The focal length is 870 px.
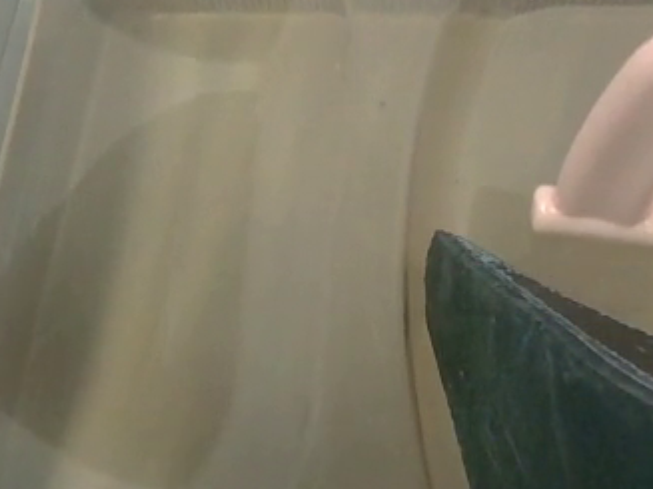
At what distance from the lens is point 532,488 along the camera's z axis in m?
0.113

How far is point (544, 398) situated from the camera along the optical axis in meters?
0.108

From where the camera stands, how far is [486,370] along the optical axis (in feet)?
0.416

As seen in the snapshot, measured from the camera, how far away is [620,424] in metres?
0.091

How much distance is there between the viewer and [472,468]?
135mm

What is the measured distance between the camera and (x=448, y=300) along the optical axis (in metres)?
0.142
